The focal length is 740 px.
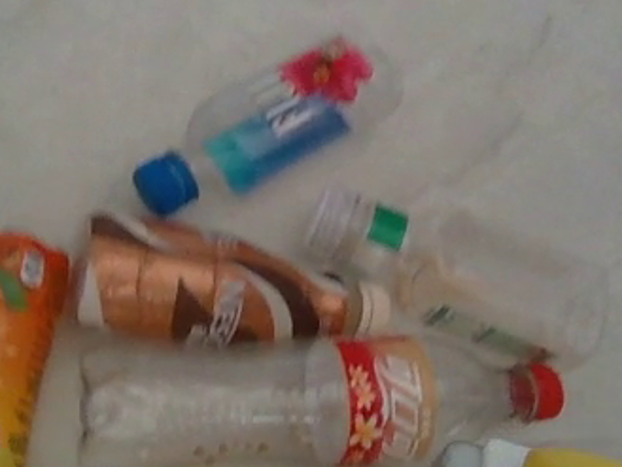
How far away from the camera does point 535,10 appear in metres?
0.558

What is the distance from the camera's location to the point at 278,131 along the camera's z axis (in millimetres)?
391

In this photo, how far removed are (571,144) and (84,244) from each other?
1.128 ft

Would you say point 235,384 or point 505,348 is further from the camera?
point 505,348

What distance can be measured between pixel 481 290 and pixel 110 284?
0.192 m

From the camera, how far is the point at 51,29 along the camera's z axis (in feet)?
1.418

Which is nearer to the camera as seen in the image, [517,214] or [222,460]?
[222,460]

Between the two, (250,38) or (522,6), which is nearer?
(250,38)

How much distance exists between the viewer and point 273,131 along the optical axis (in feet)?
1.280

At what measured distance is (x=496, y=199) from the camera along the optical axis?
0.483m

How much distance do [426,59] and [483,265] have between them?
17.2 cm

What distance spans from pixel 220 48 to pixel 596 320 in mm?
271

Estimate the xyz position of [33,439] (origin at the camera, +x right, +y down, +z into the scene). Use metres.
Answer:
(-0.133, 0.098, 0.349)

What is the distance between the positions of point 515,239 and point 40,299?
0.255 metres

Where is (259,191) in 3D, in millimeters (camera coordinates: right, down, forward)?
(-30, -24, 434)

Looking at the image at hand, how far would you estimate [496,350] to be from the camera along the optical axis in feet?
1.345

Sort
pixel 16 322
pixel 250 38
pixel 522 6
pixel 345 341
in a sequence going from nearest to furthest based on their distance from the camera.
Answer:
pixel 16 322 → pixel 345 341 → pixel 250 38 → pixel 522 6

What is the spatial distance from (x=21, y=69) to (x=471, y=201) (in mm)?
285

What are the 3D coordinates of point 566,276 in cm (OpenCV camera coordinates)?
(14.0, 2.4, 41.8)

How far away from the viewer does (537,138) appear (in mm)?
512

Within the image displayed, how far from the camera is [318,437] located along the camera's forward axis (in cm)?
35.0

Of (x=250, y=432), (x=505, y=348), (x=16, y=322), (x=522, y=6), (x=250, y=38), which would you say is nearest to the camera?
(x=16, y=322)

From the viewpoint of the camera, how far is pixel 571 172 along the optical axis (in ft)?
1.674
